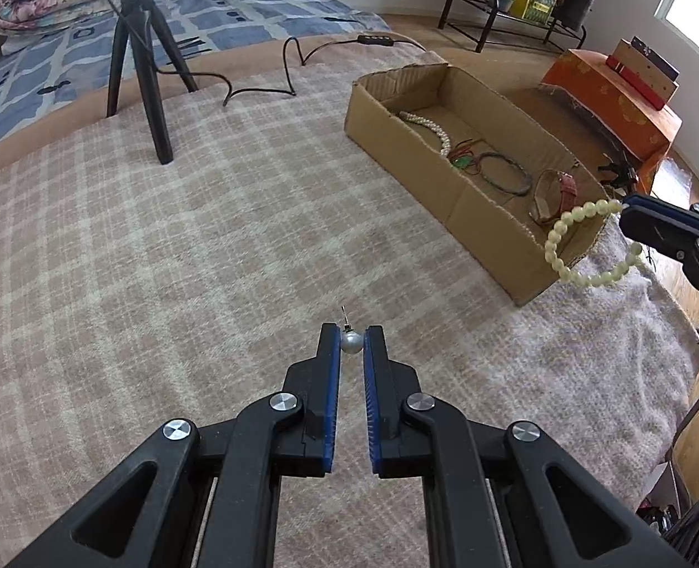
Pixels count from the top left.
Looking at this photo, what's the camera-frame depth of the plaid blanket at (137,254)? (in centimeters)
22.8 cm
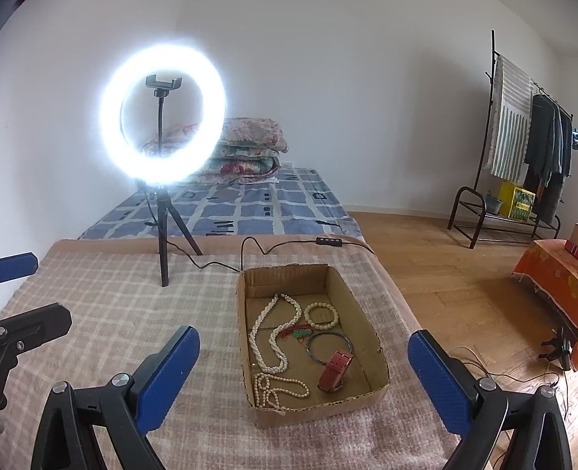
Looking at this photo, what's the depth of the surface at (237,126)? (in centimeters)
109.3 cm
